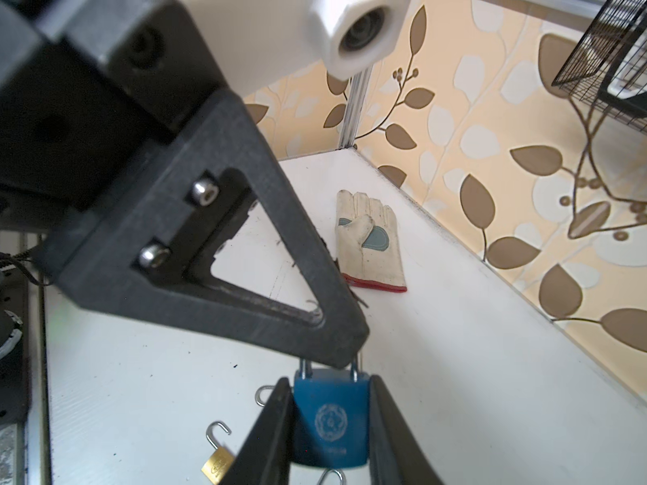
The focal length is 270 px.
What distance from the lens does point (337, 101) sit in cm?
77.9

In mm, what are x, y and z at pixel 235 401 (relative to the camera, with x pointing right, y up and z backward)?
(-105, -179, -335)

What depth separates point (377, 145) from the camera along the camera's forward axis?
785 millimetres

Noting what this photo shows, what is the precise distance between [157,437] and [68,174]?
34.1 centimetres

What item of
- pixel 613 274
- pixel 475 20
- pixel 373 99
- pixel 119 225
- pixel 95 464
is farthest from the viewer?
pixel 373 99

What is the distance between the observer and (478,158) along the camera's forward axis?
0.566 metres

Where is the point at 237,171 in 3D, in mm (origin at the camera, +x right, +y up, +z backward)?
(-24, 19, -76)

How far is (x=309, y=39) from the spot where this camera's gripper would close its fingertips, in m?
0.119

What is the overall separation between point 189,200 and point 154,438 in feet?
1.111

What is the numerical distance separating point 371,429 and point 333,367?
0.018 m

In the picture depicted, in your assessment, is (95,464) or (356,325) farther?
(95,464)

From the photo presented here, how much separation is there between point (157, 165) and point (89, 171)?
1.4 centimetres

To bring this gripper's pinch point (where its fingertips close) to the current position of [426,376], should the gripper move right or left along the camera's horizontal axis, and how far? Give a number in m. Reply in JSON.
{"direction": "right", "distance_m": 0.149}

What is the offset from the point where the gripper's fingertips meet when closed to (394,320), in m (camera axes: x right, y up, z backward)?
(0.118, -0.073, -0.355)

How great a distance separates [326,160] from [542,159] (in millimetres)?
476

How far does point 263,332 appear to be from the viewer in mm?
79

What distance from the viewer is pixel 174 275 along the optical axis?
0.271 ft

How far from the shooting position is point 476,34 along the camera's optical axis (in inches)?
19.87

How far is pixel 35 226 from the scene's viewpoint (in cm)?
6.8

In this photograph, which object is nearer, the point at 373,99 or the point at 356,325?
the point at 356,325

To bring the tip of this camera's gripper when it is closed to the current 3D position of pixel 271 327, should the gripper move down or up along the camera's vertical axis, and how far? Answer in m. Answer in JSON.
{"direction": "up", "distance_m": 0.025}

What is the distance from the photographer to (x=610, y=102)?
0.297 metres

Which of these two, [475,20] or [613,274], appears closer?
[613,274]

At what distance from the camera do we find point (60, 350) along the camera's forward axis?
33.8 centimetres

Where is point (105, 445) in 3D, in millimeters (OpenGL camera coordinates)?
(-224, -195, -291)

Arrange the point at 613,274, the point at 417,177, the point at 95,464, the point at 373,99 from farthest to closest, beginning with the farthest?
the point at 373,99 → the point at 417,177 → the point at 613,274 → the point at 95,464

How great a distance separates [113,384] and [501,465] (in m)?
0.478
